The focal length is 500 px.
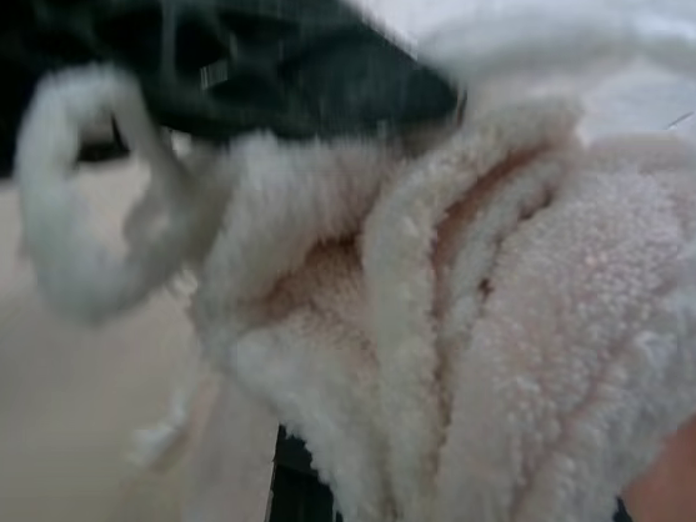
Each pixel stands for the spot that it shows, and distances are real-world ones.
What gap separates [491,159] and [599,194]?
13mm

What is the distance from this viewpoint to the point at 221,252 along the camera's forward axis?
6.4cm

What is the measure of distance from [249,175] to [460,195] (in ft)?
0.087

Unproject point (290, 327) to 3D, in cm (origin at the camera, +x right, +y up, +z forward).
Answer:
(-0.7, -0.9, 6.5)

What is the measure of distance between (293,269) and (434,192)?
0.021 metres

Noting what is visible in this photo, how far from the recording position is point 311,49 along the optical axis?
7.2 cm

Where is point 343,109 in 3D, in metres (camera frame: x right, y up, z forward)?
(-0.001, 0.020, 0.066)

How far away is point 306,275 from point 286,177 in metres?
0.013

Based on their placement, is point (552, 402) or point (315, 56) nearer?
point (552, 402)

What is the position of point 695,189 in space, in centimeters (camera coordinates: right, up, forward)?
(4.0, 0.8, 5.7)

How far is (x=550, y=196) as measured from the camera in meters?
0.060

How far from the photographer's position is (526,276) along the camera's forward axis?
0.056 meters

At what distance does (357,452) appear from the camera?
5.7cm

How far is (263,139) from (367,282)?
0.079 feet

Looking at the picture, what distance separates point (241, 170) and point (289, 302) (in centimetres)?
1.8

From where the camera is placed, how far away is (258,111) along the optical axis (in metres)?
0.071

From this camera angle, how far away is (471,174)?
0.201 feet

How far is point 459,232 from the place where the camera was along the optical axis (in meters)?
0.061

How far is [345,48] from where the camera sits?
7.3 centimetres

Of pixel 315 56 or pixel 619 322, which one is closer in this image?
pixel 619 322
